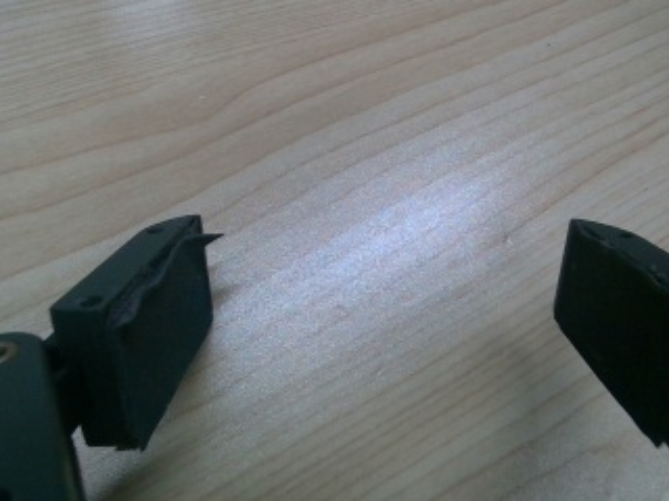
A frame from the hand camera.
From where this photo was taken, how far away is the spot at (103, 61) (cm)?
13.1 centimetres

Find the distance between the spot at (310, 368) and the camera. Measure in cm.
10.3 centimetres

I'd like the distance from the camera to the spot at (651, 403). Measure in cm.
7.1 centimetres

